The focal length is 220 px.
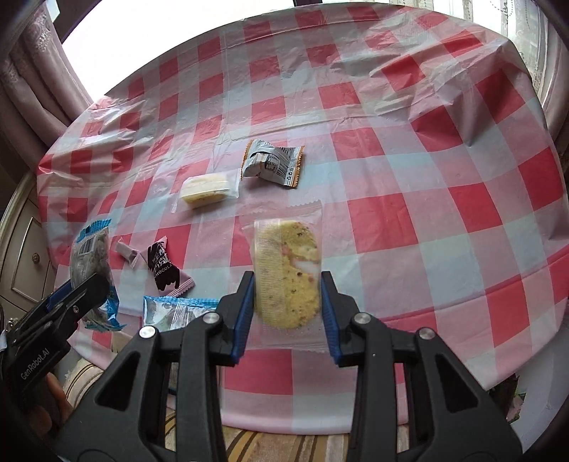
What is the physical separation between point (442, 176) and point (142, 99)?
0.615 metres

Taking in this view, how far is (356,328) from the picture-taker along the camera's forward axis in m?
0.075

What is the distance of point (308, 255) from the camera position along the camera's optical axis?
121mm

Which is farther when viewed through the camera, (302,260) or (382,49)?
(382,49)

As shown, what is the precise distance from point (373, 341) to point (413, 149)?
0.756 ft

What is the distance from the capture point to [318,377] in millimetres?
128

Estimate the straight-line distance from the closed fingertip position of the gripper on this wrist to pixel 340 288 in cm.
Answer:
5.4

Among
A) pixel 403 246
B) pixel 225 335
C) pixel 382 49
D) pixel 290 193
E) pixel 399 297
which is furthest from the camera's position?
pixel 382 49

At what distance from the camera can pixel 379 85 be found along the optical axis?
26.3 cm

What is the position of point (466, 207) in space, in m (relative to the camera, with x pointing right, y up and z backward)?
(0.178, 0.014, -0.166)

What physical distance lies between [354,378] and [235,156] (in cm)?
28.0

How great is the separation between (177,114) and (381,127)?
38.8 centimetres

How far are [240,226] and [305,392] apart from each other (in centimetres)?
16.3

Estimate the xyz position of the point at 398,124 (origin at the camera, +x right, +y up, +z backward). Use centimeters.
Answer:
(14.5, 12.7, -24.3)

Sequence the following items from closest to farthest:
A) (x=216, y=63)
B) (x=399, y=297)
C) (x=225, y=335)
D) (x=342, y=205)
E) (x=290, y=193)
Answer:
(x=225, y=335)
(x=399, y=297)
(x=342, y=205)
(x=290, y=193)
(x=216, y=63)

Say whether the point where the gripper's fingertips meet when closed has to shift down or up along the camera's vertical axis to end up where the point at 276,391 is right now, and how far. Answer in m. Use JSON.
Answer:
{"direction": "down", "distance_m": 0.090}

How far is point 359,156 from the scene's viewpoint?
22.9 centimetres

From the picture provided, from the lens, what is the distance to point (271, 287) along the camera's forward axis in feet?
0.374

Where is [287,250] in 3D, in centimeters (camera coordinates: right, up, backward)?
(0.0, -1.6, -12.1)

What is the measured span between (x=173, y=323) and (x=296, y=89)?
1.179 feet

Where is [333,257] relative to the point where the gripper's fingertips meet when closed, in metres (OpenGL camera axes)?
(0.036, 0.007, -0.048)

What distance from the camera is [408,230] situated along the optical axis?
0.565 ft

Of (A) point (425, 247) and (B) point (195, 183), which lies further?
(B) point (195, 183)

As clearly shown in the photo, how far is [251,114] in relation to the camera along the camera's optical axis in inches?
12.61

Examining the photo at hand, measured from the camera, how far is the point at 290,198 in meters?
0.220

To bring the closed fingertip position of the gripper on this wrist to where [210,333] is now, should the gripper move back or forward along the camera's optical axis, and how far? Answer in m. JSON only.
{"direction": "back", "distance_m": 0.058}

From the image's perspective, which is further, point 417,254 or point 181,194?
point 181,194
